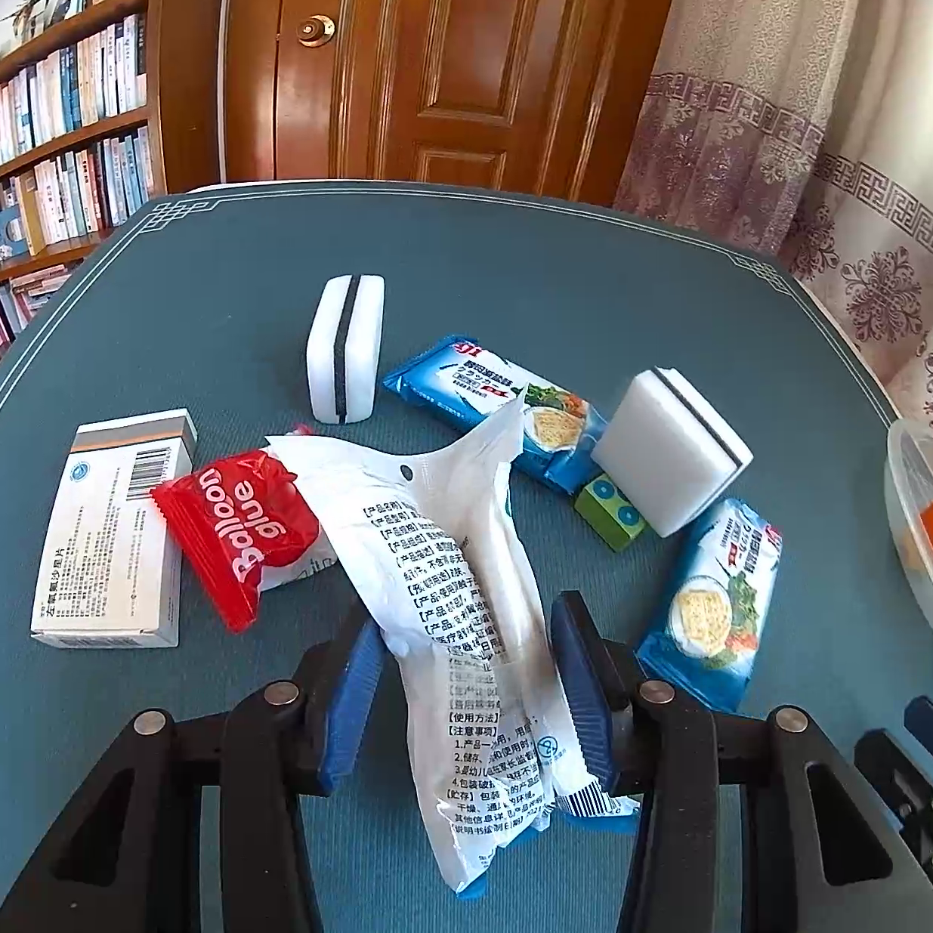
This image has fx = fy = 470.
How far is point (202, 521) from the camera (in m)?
0.140
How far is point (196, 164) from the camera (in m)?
0.621
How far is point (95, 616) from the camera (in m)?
0.117
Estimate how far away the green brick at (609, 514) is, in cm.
19.1
